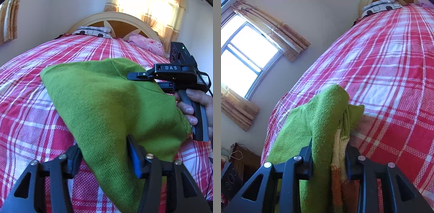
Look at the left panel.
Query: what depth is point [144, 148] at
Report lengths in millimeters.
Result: Approximately 85 mm.
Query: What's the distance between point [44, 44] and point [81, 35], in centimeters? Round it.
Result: Approximately 75 cm.
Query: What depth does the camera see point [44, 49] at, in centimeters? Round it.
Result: Approximately 42 cm.
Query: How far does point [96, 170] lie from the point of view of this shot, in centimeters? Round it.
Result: Approximately 8 cm.
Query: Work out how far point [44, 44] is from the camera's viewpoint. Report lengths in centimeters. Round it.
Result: Approximately 58 cm.
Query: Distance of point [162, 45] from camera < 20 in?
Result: Nope.
